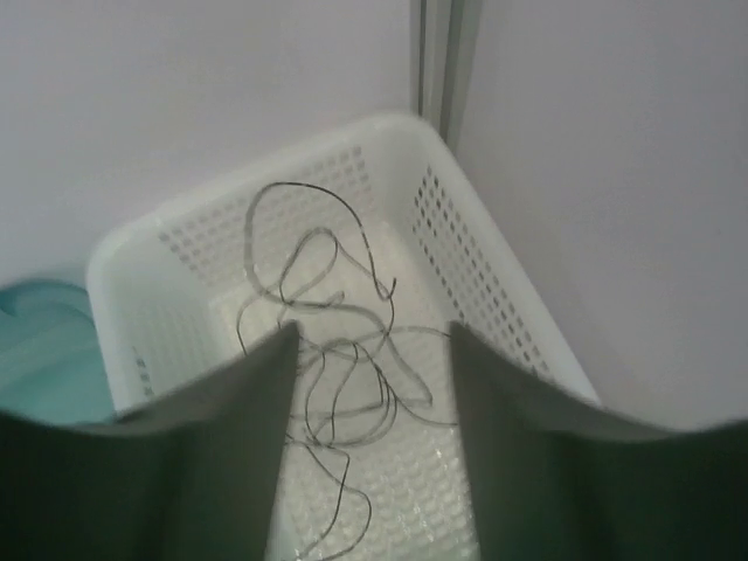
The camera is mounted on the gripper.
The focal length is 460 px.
Query: gripper pushed 20 centimetres where it points... still short of the white basket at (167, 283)?
A: No
B: Yes
Result: A
Query: The gripper must shift which way to line up with the white basket, left or right?
A: left
B: right
Result: A
